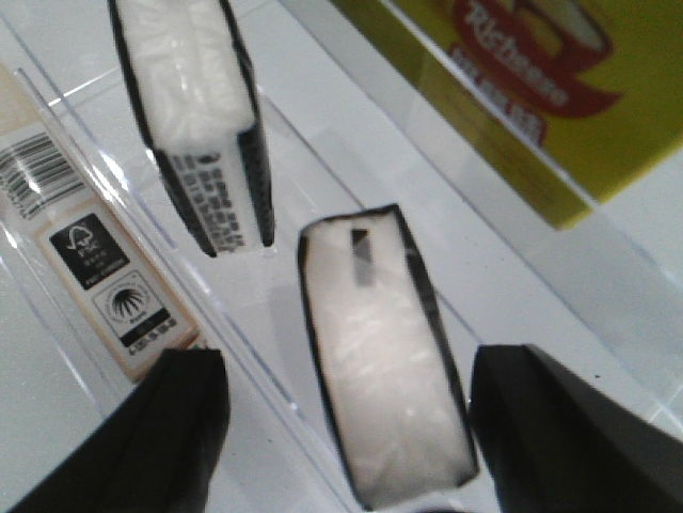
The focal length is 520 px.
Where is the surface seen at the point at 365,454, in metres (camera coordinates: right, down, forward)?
(0.005, 0.037, 0.093)

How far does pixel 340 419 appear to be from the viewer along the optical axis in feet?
0.31

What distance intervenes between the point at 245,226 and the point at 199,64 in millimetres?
55

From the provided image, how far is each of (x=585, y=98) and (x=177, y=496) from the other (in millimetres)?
89

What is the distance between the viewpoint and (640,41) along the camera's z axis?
0.246 feet

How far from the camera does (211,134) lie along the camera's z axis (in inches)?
4.50

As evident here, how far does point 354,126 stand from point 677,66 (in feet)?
0.75

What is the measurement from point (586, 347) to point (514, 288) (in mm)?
45

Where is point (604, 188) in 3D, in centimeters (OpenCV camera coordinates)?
(4.9, -1.0, 9.7)

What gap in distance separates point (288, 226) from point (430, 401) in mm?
180

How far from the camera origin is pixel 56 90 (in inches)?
10.85

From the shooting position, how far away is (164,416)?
0.288 feet

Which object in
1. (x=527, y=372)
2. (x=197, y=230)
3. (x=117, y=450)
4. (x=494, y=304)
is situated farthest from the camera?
(x=494, y=304)

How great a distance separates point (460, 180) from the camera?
0.13m

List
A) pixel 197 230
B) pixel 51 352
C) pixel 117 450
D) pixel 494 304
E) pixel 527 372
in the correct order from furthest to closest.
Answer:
1. pixel 494 304
2. pixel 51 352
3. pixel 197 230
4. pixel 527 372
5. pixel 117 450

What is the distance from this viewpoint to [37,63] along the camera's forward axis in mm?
281

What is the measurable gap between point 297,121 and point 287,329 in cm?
11.7

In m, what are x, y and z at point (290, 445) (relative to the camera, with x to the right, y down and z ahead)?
(-0.021, 0.088, 0.232)

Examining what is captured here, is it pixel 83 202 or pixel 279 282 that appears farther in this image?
pixel 279 282

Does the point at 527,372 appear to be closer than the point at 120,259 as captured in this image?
Yes

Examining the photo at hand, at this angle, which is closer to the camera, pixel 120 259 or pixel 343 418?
pixel 343 418

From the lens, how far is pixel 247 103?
118 mm

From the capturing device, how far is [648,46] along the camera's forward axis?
0.07 m
